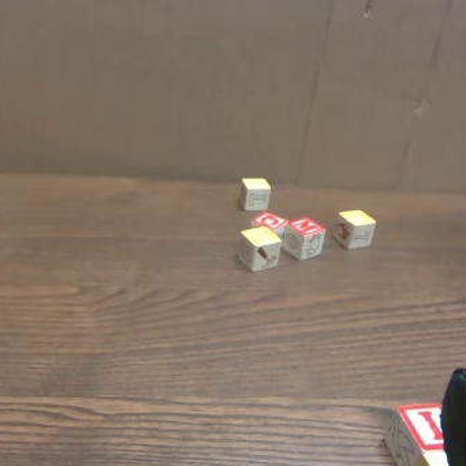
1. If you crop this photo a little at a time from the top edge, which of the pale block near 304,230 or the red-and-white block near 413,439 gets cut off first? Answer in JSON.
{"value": "the pale block"}
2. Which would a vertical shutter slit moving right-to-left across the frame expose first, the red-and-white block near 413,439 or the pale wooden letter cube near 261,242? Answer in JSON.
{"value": "the red-and-white block"}
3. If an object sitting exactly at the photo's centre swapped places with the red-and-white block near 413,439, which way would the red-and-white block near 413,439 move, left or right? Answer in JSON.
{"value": "left"}
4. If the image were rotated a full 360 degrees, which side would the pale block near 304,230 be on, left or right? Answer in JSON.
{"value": "right"}
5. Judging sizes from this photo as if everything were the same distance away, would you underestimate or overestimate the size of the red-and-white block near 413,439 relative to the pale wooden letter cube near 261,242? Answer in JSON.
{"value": "overestimate"}
